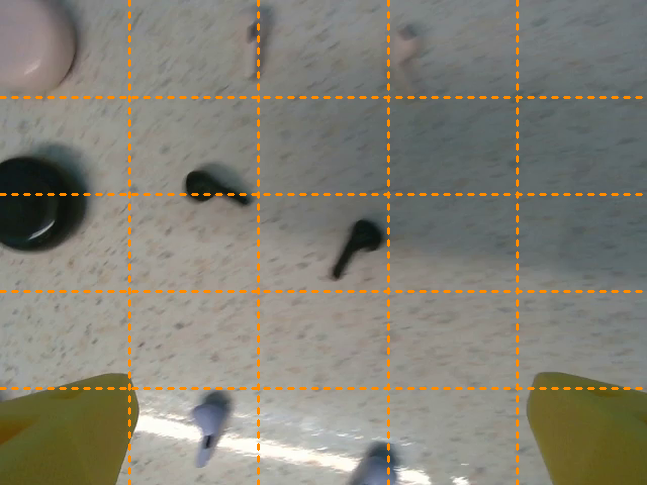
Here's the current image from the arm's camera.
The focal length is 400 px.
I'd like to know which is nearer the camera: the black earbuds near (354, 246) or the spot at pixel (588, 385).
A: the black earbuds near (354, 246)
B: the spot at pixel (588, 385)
B: the spot at pixel (588, 385)

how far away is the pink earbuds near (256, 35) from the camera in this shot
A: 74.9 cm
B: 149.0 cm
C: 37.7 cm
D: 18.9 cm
D: 18.9 cm

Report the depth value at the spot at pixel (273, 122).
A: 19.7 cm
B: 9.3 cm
A: 19.7 cm

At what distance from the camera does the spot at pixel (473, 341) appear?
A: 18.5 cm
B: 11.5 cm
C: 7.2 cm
A: 18.5 cm

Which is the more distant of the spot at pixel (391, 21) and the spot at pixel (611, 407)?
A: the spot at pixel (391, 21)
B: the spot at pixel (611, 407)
A: the spot at pixel (391, 21)

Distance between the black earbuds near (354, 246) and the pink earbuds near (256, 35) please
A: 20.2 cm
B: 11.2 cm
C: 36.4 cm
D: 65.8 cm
B: 11.2 cm

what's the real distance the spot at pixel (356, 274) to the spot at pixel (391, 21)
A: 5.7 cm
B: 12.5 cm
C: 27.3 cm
B: 12.5 cm

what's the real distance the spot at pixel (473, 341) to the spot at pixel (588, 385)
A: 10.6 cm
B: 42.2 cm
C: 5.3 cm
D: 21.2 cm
A: 10.6 cm

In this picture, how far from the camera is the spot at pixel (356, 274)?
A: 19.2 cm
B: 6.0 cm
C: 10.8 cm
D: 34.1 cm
A: 19.2 cm

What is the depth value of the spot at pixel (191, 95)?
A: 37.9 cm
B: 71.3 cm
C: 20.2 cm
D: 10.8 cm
C: 20.2 cm

